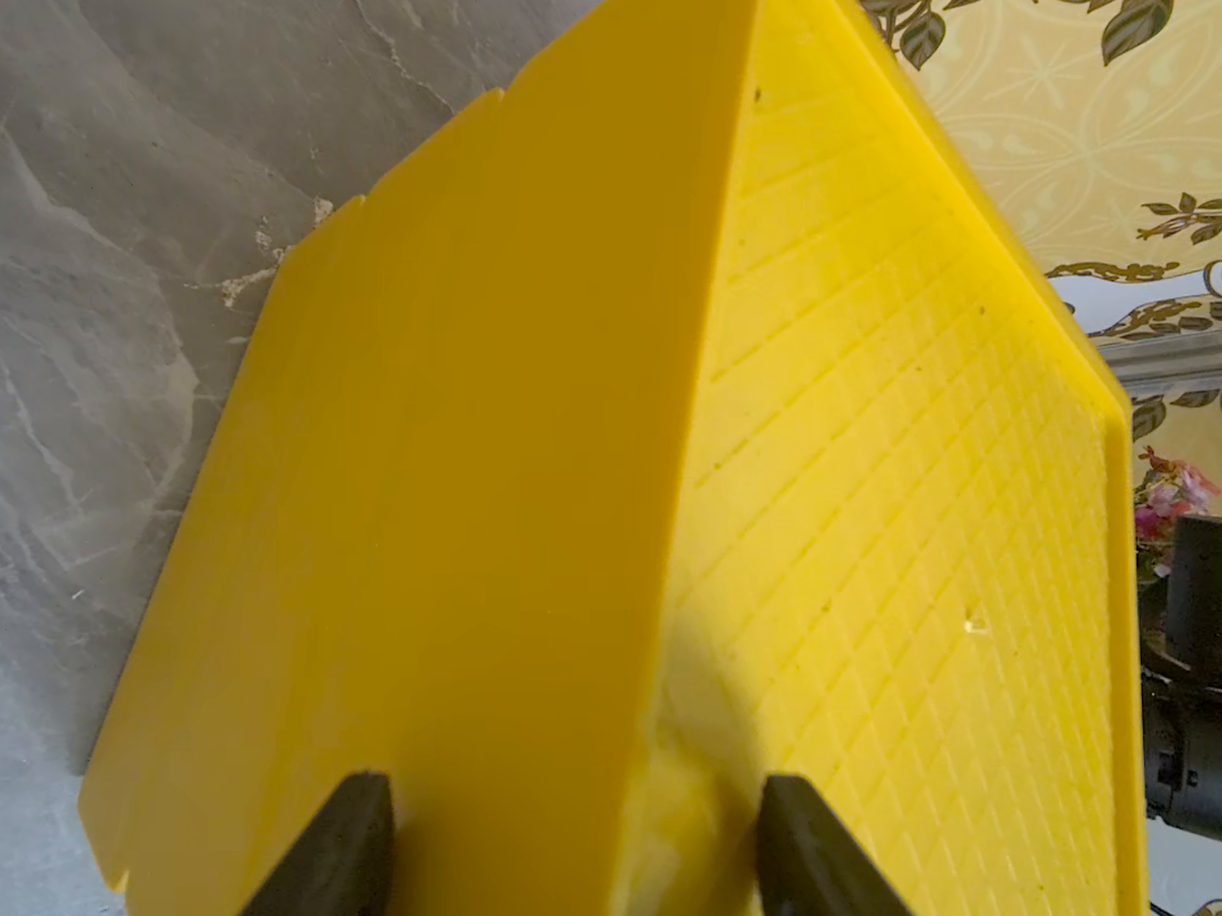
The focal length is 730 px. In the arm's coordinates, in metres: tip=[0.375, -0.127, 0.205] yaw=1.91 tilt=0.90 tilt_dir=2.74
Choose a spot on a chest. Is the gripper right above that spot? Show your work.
Chest: pixel (506, 453)
Spot straight below the gripper: (558, 819)
Gap right in the image ≈ 0.001 m
Gap up in the image ≈ 0.046 m
Image right, in the arm's axes = (cos(yaw), sin(yaw)) = (cos(1.91), sin(1.91)) = (-0.333, 0.943)
Image up, in the arm's axes = (-sin(yaw), cos(yaw)) = (-0.943, -0.333)
Move = gap right × image right + gap up × image up = 0.001 × (-0.333, 0.943) + 0.046 × (-0.943, -0.333) = (-0.044, -0.014) m
New position = tip + move = (0.375, -0.127) + (-0.044, -0.014) = (0.331, -0.141) m
Length of the move = √((-0.044)² + (-0.014)²) = 0.046 m
Lined up (within 0.02 m)? 0.046 ≥ 0.02, so no
